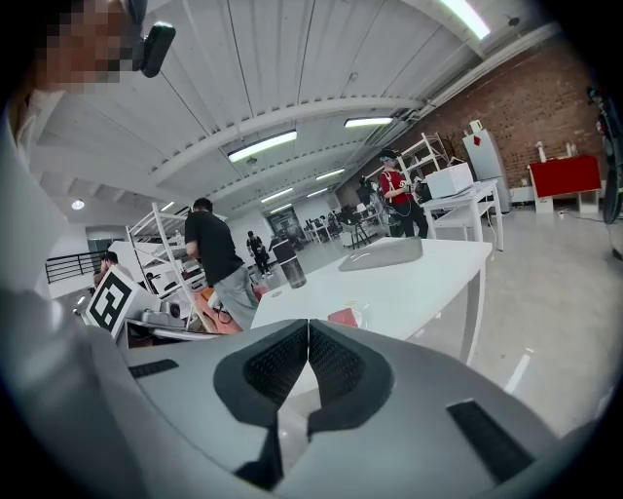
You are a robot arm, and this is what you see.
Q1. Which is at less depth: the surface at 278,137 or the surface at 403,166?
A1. The surface at 278,137.

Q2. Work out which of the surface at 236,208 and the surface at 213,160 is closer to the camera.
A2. The surface at 213,160.

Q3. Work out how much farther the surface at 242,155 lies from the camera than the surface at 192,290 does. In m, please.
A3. 0.68 m.

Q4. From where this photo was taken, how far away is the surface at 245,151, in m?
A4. 2.01 m.

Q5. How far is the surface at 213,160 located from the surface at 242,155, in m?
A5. 0.78 m.

